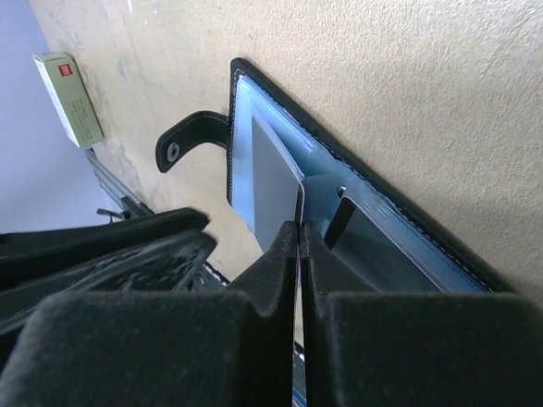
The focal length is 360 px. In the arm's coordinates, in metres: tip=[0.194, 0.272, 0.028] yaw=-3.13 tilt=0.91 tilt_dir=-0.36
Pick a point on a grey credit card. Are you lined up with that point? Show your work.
Grey credit card: pixel (273, 180)
Where the gripper would land if lowered vertically: (332, 210)
Offset right in the image ≈ -0.023 m
Offset up in the image ≈ 0.010 m
Image right, in the arm's axes = (cos(yaw), sin(yaw)) = (cos(-3.13), sin(-3.13)) = (-1.000, -0.012)
Image up, in the arm's axes = (-sin(yaw), cos(yaw)) = (0.012, -1.000)
Move = offset right × image right + offset up × image up = -0.023 × (-1.000, -0.012) + 0.010 × (0.012, -1.000) = (0.023, -0.010) m
Goal = tip + move = (0.194, 0.272) + (0.023, -0.010) = (0.217, 0.262) m
Distance to move = √(0.023² + (-0.010)²) = 0.025 m
Lined up (within 0.02 m)? 0.025 ≥ 0.02, so no
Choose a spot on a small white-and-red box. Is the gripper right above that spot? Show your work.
Small white-and-red box: pixel (69, 97)
Where the gripper would land if lowered vertically: (332, 210)
Offset right in the image ≈ -0.428 m
Offset up in the image ≈ -0.057 m (as if seen from straight overhead; perspective puts the point's pixel above the landing spot)
Image right, in the arm's axes = (cos(yaw), sin(yaw)) = (cos(-3.13), sin(-3.13)) = (-1.000, -0.012)
Image up, in the arm's axes = (-sin(yaw), cos(yaw)) = (0.012, -1.000)
Move = offset right × image right + offset up × image up = -0.428 × (-1.000, -0.012) + (-0.057) × (0.012, -1.000) = (0.427, 0.062) m
Goal = tip + move = (0.194, 0.272) + (0.427, 0.062) = (0.621, 0.334) m
Distance to move = √(0.427² + 0.062²) = 0.431 m
Lined up (within 0.02 m)? 0.431 ≥ 0.02, so no
